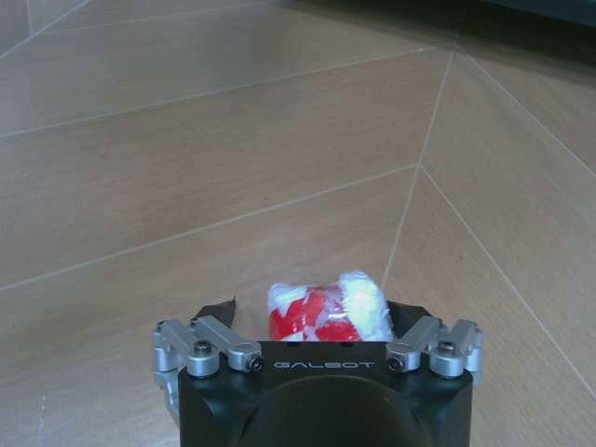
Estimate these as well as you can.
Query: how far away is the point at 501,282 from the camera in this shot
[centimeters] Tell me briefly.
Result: From where the picture was taken, the point at 501,282 is about 25.9 centimeters away.
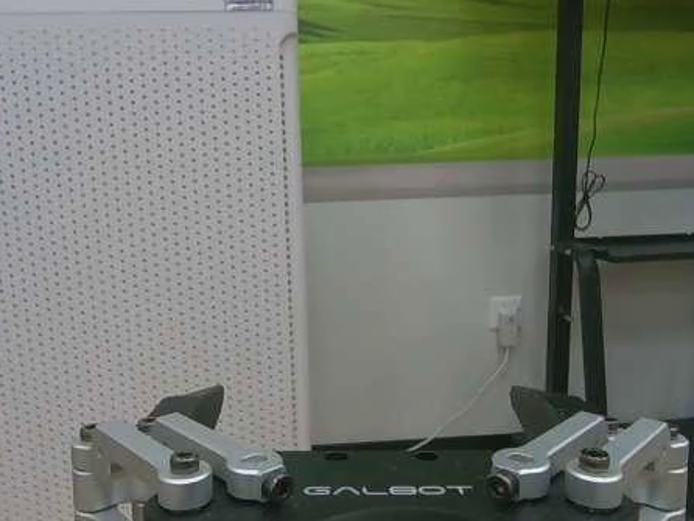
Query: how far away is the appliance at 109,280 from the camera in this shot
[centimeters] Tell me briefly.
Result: From where the picture was taken, the appliance at 109,280 is about 95.1 centimeters away.
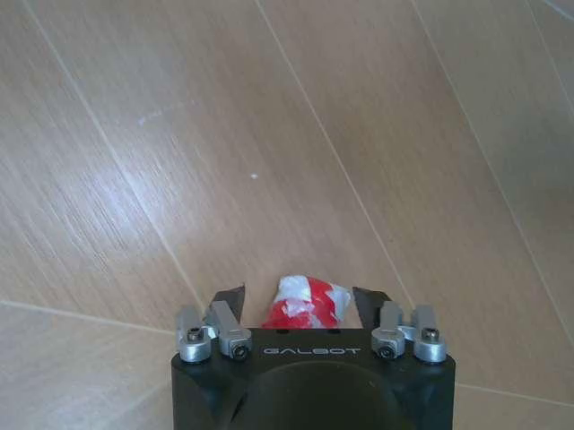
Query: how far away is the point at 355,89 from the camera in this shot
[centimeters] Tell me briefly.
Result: From where the picture was taken, the point at 355,89 is about 28.0 centimeters away.
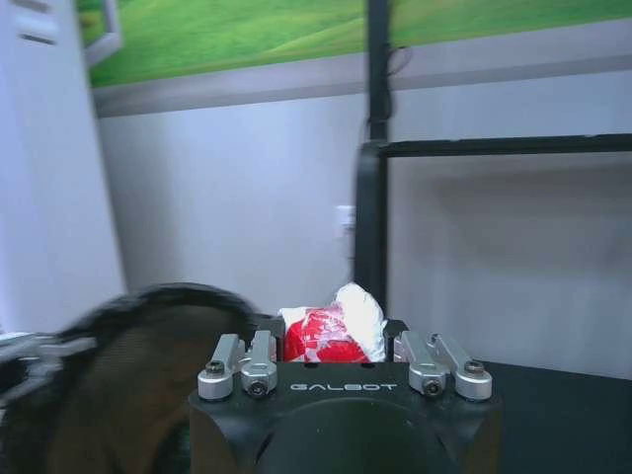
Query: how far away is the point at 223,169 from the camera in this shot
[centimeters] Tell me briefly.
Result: From where the picture was taken, the point at 223,169 is about 105.3 centimeters away.
